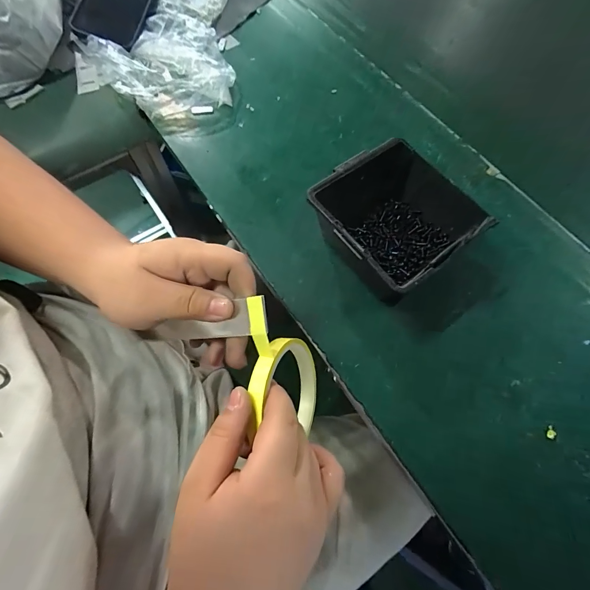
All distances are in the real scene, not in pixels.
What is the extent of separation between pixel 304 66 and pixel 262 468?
0.48m

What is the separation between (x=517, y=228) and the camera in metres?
0.34

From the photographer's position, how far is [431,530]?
0.73 m

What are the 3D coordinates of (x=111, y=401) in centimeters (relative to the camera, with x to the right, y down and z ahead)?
(-15.1, 8.8, 27.5)

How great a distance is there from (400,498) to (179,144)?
470 millimetres

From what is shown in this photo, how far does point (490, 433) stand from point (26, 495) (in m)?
0.31

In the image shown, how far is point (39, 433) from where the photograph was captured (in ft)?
0.63

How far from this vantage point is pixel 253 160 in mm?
379

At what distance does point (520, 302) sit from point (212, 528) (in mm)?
317

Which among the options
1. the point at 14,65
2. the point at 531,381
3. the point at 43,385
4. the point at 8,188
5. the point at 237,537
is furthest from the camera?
the point at 14,65

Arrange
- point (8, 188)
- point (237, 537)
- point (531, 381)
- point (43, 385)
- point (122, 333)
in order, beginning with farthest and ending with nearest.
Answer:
point (122, 333) > point (531, 381) > point (8, 188) > point (43, 385) > point (237, 537)

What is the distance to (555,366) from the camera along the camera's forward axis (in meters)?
0.29

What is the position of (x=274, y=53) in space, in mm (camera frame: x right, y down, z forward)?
(-28, -330, 456)

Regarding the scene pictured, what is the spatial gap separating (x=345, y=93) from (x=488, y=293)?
29.6cm

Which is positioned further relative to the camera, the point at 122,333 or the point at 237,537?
the point at 122,333

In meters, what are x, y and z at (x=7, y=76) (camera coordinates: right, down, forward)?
(-0.331, -0.251, 0.384)

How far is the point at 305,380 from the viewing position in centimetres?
27.4

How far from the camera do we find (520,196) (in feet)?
1.18

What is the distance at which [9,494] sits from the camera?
0.17 metres

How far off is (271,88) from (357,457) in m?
0.47

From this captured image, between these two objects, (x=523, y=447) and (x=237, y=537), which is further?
(x=523, y=447)

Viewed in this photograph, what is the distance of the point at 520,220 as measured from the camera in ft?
1.14

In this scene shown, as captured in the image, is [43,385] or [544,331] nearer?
[43,385]
